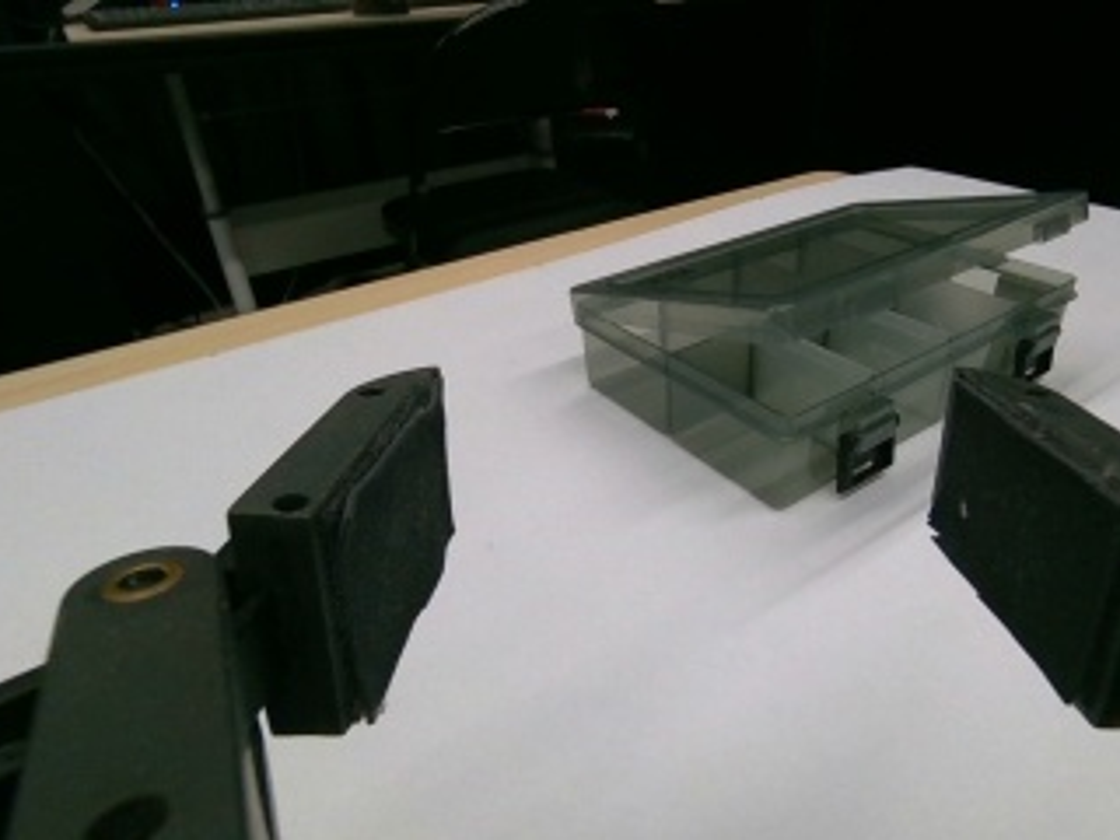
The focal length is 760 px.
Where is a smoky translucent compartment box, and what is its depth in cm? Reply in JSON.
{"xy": [824, 376], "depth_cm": 29.6}
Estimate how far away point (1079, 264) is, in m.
0.478
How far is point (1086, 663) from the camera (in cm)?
7.7
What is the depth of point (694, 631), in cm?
23.2
